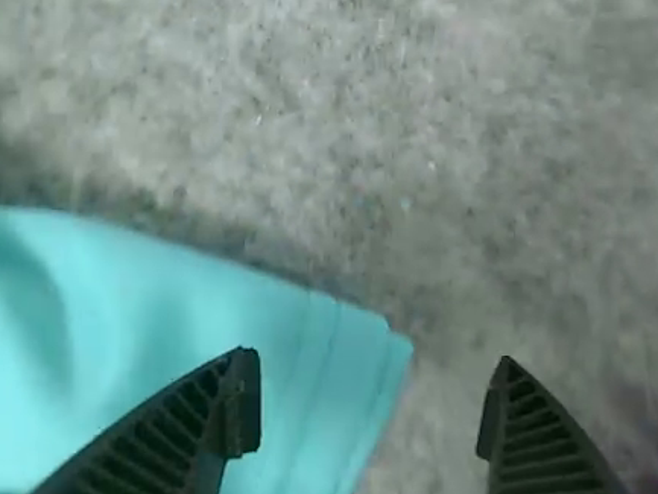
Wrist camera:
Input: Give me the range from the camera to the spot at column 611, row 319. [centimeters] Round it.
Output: Its depth is about 17 cm.
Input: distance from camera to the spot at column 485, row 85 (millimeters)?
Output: About 156 mm.
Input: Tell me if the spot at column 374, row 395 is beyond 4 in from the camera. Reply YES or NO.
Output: YES
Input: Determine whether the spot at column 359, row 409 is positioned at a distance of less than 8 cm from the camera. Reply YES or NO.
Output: NO
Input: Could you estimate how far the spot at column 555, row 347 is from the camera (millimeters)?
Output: Around 166 mm.
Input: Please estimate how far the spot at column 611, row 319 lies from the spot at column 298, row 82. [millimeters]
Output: It comes to 93 mm.
